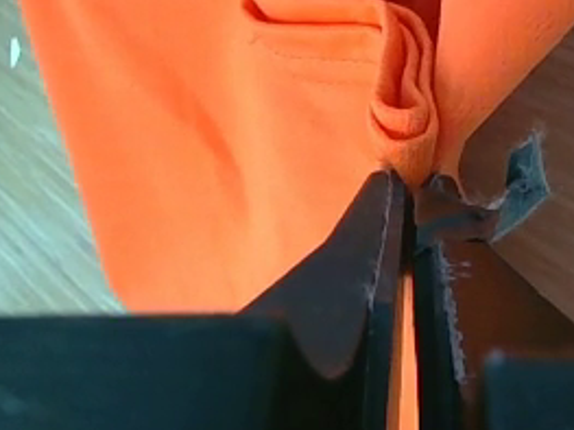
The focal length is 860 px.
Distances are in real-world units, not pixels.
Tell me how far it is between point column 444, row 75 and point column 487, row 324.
about 89 millimetres
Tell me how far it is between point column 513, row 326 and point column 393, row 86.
about 87 millimetres
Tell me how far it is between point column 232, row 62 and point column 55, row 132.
about 209 millimetres
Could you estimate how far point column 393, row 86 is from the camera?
about 163 millimetres
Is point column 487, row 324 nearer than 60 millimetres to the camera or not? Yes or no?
no
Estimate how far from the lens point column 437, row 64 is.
about 166 millimetres
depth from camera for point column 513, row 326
about 84 millimetres
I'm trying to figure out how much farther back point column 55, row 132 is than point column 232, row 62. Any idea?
about 186 millimetres
